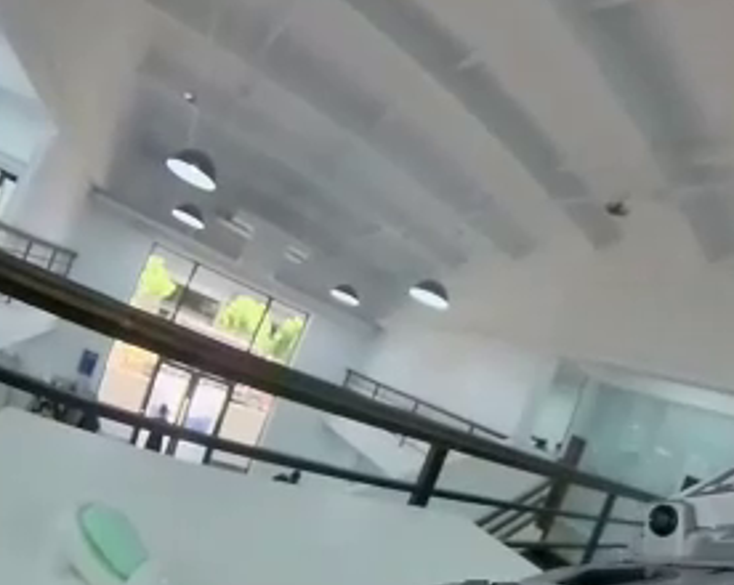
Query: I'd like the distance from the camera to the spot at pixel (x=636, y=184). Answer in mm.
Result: Around 3443mm.
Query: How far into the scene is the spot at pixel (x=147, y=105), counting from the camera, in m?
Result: Around 5.220m.
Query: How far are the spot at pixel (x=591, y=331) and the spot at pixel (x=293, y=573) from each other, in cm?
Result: Around 479.0cm.
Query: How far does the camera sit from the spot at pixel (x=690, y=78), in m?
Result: Around 2.185m.
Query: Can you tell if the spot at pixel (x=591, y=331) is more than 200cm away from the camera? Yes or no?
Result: Yes.
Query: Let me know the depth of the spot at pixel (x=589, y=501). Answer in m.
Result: Around 3.869m.
